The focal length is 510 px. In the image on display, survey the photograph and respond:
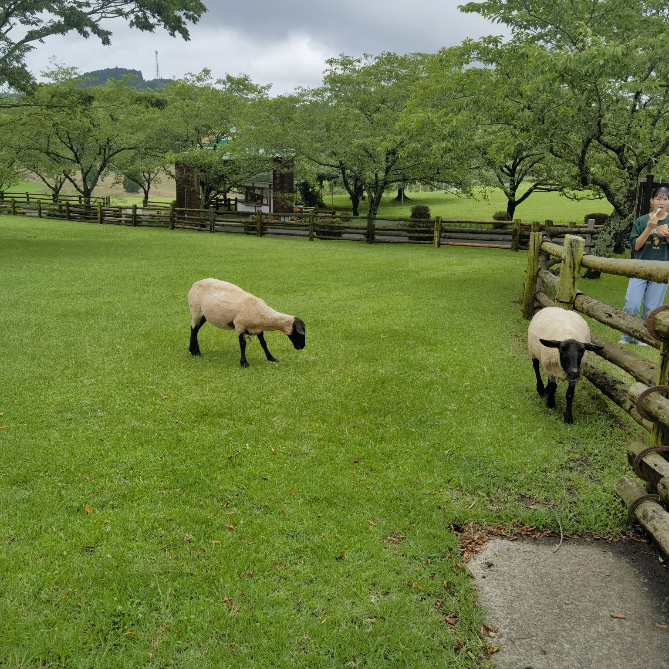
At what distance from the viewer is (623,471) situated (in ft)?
14.7

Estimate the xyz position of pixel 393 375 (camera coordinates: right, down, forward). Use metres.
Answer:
(0.79, 0.55, 6.75)

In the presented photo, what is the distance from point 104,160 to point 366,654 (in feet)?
132

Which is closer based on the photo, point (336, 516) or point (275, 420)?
point (336, 516)

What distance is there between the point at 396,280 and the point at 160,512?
437 inches

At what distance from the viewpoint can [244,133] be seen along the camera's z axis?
93.5 feet

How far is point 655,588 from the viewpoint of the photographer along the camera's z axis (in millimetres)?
3133

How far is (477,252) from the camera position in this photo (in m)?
21.8

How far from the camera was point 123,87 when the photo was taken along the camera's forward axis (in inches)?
1389

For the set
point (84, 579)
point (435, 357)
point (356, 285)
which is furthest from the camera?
point (356, 285)

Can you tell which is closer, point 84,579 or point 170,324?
point 84,579

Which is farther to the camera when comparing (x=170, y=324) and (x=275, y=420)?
(x=170, y=324)

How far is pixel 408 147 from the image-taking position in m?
14.5

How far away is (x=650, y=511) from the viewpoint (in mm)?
3379

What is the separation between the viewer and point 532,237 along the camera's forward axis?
995 centimetres

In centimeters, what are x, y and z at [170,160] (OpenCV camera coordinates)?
(-1003, -1062, 3086)

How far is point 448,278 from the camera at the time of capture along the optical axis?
14570mm

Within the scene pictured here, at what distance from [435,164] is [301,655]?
24519mm

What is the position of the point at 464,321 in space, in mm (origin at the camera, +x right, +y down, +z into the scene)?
(2466, -245, 9625)

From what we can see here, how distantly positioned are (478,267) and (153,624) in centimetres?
1570

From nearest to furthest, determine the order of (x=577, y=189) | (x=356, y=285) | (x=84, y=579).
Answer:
(x=84, y=579)
(x=356, y=285)
(x=577, y=189)

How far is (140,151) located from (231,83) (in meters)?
7.75

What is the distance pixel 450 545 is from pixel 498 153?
1268 cm
